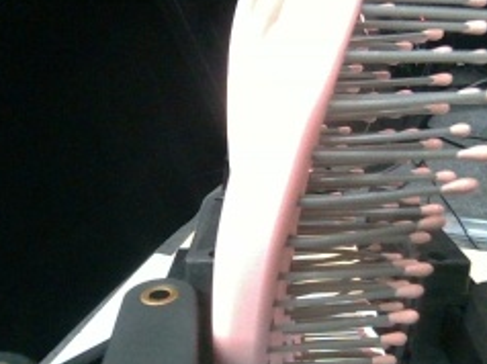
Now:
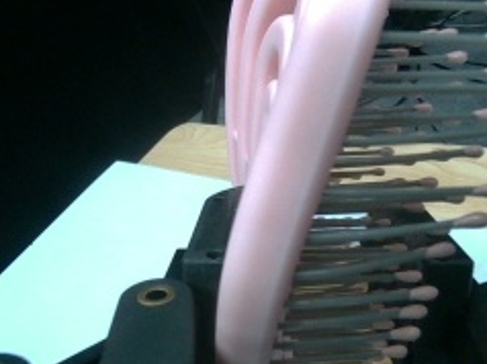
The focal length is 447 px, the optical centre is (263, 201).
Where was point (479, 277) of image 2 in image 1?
out of view
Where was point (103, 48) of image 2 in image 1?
[133, 132]
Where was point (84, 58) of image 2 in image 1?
[117, 142]
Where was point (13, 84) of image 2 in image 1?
[52, 169]
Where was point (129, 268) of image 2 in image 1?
hidden
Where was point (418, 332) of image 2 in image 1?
on the gripper
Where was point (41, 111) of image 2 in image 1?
[76, 191]
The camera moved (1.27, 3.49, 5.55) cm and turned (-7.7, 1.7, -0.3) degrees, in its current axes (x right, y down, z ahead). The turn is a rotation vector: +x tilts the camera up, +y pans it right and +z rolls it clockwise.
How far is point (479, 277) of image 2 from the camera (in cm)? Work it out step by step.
Match in image 1: out of view, so can't triangulate
Depth: about 24.8 cm
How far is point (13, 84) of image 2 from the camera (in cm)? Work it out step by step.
Match in image 1: (52, 169)
Lens distortion: small
Corrected for the turn = (52, 169) rotated by (7.7, -1.7, 0.3) degrees = (32, 106)
Disparity in y = 106 - 84 = 22 px
Pixels from centre = 106 - 201 = -95 px
Depth = (focal length * move down - pixels from centre * move ahead) / disparity = (447 * 3.49 - (-95) * 5.55) / 22 = (1560.03 - (-527.25)) / 22 = 2087.28 / 22 = 94.9 cm
